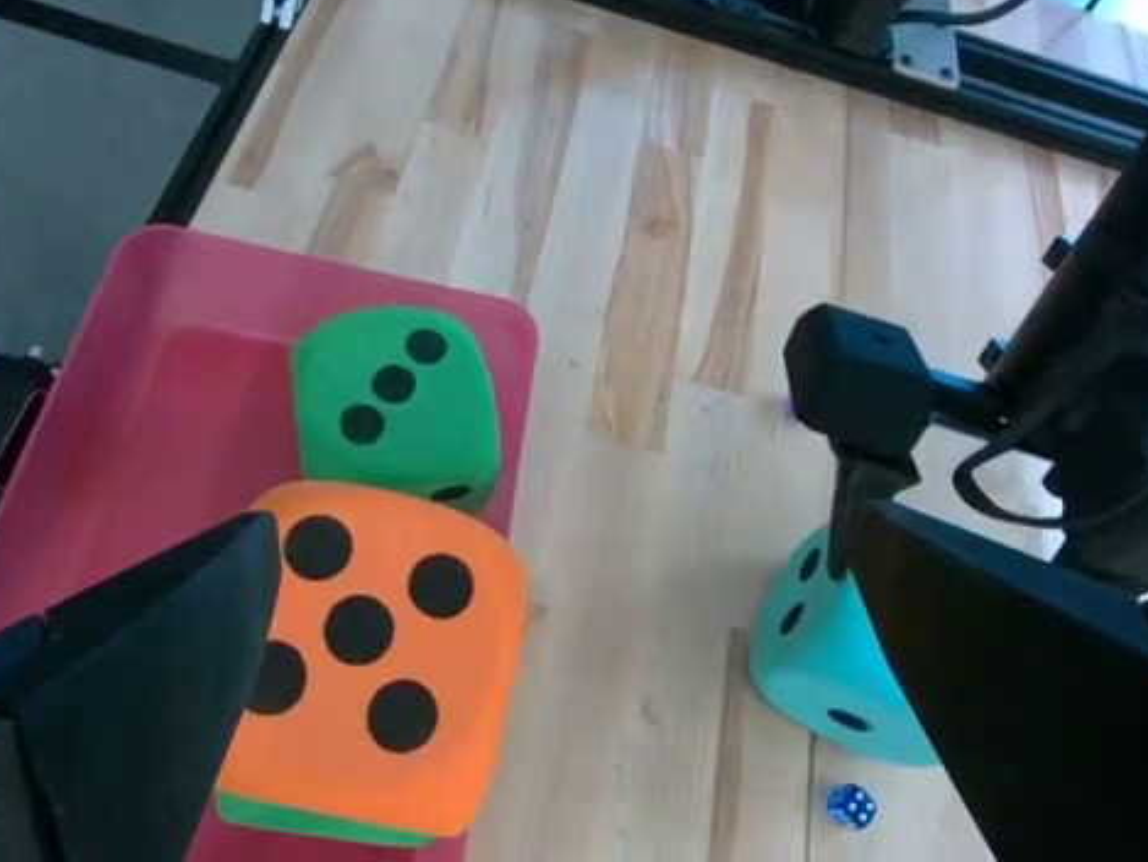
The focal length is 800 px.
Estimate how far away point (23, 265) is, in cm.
126.1
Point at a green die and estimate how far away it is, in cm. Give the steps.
Position in the image: (397, 410)
Edges: (294, 410), (495, 410)
Span in the image = 495 − 294 = 201 px
Actual span ≈ 7.8 cm
Distance from the camera = focal length × actual span ÷ span in the image = 800 × 7.8 ÷ 201 = 31.0 cm
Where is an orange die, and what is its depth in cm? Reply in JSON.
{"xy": [373, 667], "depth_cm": 19.3}
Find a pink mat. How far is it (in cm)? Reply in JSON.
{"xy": [135, 397], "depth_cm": 37.4}
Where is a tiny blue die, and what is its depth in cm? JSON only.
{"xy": [850, 806], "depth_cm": 34.8}
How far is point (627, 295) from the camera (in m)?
0.456
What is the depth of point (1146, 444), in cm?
23.8
